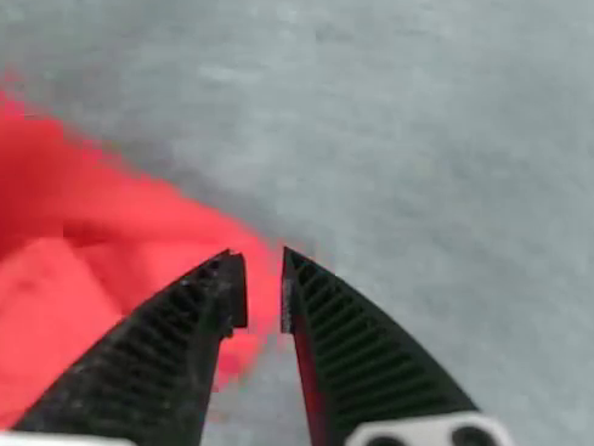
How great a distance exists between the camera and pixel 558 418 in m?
0.293

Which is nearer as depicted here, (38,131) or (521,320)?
(38,131)

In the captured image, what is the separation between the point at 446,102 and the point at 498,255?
0.259ft

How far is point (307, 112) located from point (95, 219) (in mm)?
100

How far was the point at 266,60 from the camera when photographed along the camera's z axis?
233 mm

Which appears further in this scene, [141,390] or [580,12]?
[580,12]

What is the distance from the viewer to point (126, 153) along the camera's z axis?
225 mm

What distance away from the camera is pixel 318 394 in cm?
9.3

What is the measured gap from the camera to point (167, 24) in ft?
0.726

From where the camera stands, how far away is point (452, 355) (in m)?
0.273

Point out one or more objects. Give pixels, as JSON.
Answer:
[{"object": "red shirt", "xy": [17, 283]}]

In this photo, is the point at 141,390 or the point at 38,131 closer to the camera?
the point at 141,390

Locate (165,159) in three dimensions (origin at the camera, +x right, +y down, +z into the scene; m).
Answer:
(-0.055, -0.026, 0.229)

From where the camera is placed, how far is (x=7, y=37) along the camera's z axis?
20.9 cm

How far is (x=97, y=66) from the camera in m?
0.218

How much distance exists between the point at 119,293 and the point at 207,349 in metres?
0.125

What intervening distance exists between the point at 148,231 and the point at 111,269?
21 mm

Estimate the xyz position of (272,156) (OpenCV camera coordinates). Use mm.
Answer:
(-11, -29, 239)
